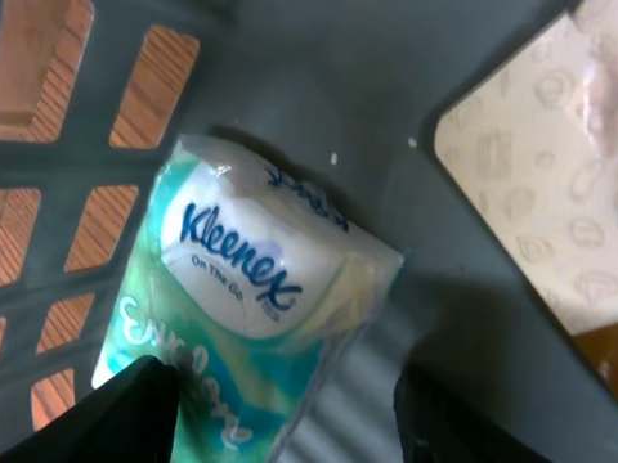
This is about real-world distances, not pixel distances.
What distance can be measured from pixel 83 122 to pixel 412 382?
82mm

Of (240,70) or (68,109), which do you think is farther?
(240,70)

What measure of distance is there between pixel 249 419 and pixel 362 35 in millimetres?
80

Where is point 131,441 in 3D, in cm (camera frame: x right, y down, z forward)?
(-3.1, 3.7, 7.2)

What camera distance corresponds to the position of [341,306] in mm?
76

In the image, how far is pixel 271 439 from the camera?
8.4 cm

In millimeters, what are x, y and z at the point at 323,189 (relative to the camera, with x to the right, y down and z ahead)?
(3, -9, 94)

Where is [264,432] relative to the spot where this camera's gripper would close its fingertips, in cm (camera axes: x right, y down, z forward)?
(-0.3, 0.7, -1.1)

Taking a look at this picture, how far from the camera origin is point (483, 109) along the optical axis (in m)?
0.073

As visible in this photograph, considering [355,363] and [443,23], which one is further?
[355,363]

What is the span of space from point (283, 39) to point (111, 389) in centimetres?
7.6

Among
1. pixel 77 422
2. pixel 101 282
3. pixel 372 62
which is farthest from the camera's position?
pixel 101 282

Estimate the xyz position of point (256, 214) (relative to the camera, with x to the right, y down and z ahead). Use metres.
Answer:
(-0.010, -0.003, 0.075)

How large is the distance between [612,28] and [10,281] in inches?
4.51

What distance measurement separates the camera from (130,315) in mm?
92

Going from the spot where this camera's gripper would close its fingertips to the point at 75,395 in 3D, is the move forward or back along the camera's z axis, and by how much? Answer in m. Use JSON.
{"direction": "forward", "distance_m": 0.029}

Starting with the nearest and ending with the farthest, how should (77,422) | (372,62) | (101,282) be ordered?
(77,422) < (372,62) < (101,282)

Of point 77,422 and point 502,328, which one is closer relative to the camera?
point 77,422

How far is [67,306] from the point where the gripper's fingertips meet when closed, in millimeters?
59

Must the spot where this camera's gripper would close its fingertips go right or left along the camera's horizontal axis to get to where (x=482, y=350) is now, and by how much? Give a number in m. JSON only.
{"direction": "right", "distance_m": 0.042}

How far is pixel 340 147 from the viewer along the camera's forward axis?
0.091m

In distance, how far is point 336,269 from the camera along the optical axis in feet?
0.244

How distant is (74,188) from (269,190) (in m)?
0.040

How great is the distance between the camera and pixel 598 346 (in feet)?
0.235

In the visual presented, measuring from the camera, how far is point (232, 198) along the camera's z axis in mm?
77

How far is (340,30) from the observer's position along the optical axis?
0.277 ft
